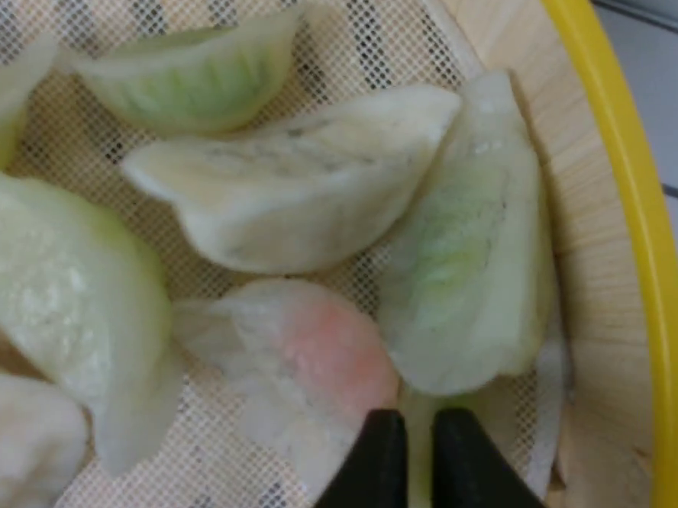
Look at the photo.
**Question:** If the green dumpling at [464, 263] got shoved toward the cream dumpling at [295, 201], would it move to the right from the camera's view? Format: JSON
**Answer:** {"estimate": "no"}

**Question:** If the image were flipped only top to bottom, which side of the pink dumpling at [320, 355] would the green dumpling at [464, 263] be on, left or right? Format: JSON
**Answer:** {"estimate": "right"}

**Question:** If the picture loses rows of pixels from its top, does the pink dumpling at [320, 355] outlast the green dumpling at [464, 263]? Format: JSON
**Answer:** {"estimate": "yes"}

